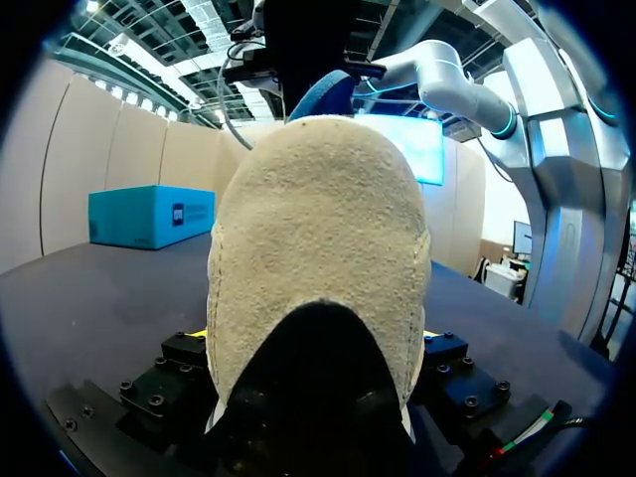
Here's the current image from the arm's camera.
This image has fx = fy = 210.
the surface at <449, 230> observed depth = 86 in
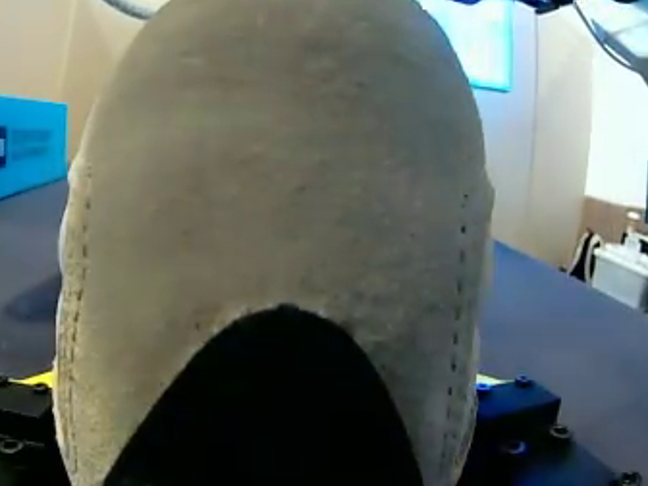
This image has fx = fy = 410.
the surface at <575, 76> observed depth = 93 in
